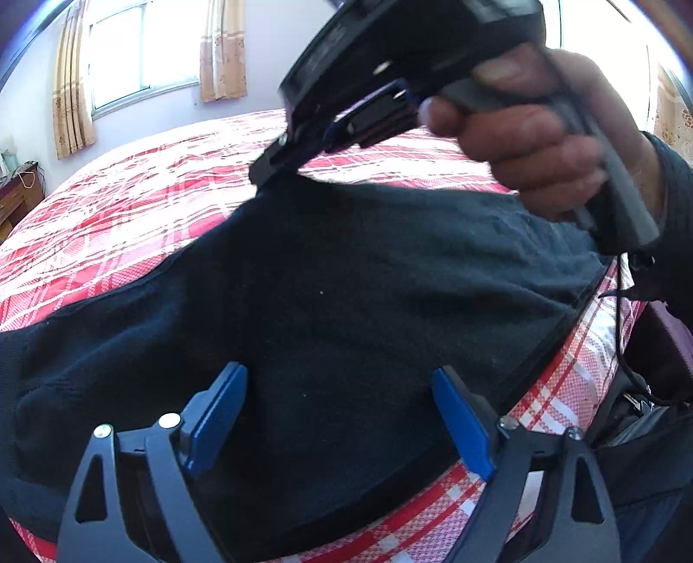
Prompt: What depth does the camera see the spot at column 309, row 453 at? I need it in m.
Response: 0.088 metres

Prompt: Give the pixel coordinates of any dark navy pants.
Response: column 329, row 312

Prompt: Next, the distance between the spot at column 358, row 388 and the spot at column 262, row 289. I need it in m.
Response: 0.069 metres

